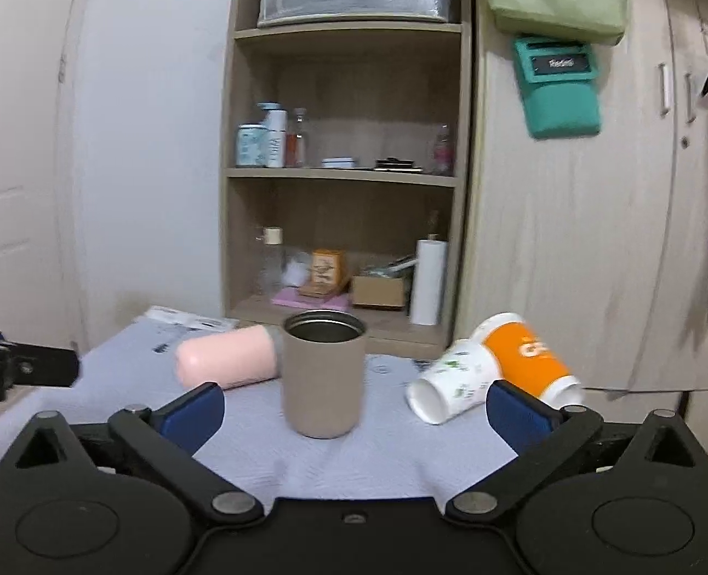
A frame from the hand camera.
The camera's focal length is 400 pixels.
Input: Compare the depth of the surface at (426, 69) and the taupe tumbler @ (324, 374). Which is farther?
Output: surface at (426, 69)
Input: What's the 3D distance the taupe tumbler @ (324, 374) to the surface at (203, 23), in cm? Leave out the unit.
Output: 125.3
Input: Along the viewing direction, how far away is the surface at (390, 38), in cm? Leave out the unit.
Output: 71.2
